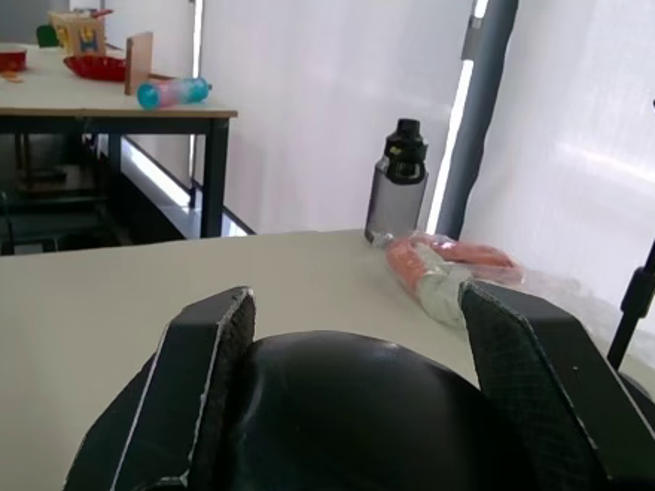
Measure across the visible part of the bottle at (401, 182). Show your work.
Actual span ≈ 8.2 cm
Edges: (374, 178), (424, 186)
Span in pixels = √((424 - 374)² + (186 - 178)²) = 51 px
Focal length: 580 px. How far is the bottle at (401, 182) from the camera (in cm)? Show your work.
Distance from the camera = focal length · actual span / span in pixels = 580 · 8.2 / 51 = 93.3 cm
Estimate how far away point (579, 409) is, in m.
0.062
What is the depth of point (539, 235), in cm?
100.8
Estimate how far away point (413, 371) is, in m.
0.080
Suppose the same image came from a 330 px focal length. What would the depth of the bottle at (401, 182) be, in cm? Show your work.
Distance from the camera = focal length · actual span / span in pixels = 330 · 8.2 / 51 = 53.1 cm
